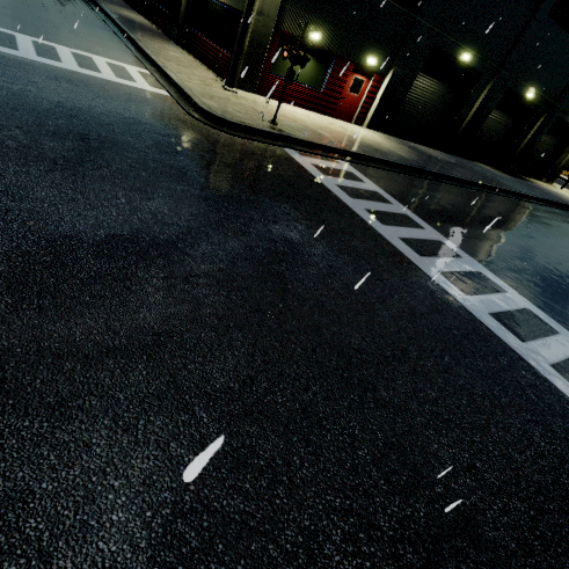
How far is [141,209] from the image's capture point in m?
5.99

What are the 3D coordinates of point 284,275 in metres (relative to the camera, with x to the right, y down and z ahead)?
(-0.01, -0.13, 5.99)

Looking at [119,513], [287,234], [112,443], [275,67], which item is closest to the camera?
[119,513]

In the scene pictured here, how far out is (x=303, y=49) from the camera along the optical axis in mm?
17041

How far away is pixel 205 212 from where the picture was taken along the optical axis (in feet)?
22.1

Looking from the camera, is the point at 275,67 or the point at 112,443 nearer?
the point at 112,443

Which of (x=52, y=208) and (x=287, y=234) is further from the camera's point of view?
(x=287, y=234)

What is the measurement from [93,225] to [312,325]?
337 cm

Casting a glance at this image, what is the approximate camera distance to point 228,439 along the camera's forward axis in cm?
326

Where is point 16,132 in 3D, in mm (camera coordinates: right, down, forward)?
(-4699, -2635, 6502)

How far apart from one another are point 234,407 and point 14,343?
211cm

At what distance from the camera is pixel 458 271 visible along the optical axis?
914 cm

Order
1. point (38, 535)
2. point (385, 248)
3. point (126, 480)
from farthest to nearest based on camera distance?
point (385, 248) → point (126, 480) → point (38, 535)

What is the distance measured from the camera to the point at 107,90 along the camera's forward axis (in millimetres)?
10353

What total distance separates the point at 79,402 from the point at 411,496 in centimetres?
322

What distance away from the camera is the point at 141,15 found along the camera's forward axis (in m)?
25.9

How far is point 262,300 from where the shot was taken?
521 centimetres

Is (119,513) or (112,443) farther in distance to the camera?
(112,443)

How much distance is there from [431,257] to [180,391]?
7.51 metres

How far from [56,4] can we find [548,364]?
24445 millimetres

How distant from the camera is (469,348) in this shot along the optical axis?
20.8ft

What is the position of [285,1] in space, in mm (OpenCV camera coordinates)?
(-10, -10903, 15439)

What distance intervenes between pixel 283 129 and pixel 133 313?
1095 centimetres
